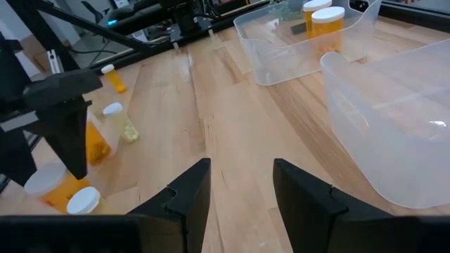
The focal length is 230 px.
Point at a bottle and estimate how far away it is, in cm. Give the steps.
Pixel: (108, 70)
Opposite edges: (106, 66), (121, 92)
Apparent span = √((121 - 106)² + (92 - 66)²) = 30 px
True span ≈ 6.5 cm
Depth = focal length · true span / apparent span = 230 · 6.5 / 30 = 49.8 cm
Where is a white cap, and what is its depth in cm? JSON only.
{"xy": [83, 202], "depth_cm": 19.3}
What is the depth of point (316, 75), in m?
0.34
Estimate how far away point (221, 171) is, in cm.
25.7
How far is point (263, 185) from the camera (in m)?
0.23
